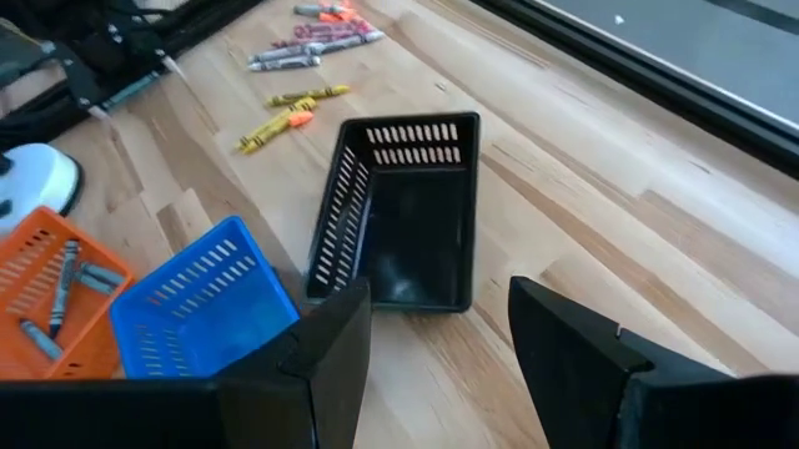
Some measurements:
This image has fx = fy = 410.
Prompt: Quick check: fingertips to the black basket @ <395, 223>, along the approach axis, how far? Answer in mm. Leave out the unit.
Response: 220

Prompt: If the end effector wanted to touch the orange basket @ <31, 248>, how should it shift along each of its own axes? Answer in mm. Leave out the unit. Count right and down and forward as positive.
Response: [-350, 92, 233]

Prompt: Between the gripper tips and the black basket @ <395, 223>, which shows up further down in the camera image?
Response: The gripper tips.

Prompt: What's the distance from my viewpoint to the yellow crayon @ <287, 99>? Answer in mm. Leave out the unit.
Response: 436

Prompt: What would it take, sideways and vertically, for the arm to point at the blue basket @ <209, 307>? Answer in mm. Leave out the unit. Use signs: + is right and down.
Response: [-177, 128]

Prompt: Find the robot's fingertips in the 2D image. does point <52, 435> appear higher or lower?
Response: Lower.

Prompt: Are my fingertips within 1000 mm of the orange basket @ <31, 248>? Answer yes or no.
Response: Yes.

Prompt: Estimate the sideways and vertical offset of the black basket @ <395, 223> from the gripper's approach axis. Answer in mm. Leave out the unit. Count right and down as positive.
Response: [-21, 63]

